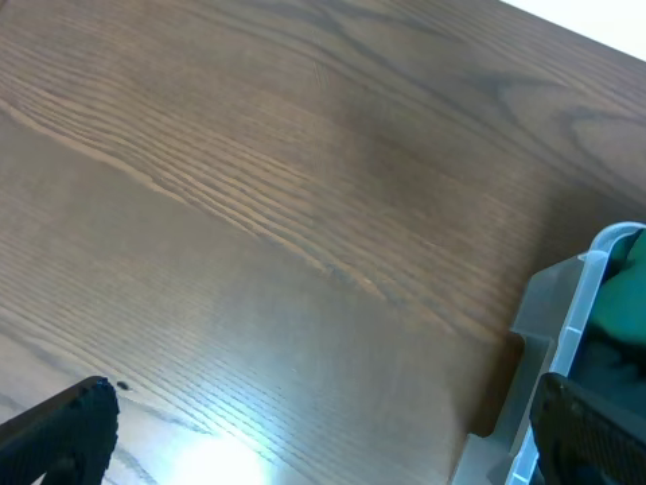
From the wrist cam's point of view, where is the container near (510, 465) relative to the gripper's aim, horizontally and vertically?
Answer:
right by 129 millimetres and down by 183 millimetres
How much does the wrist need to advance for the fingertips to be even with the container?
Answer:
roughly 120 millimetres
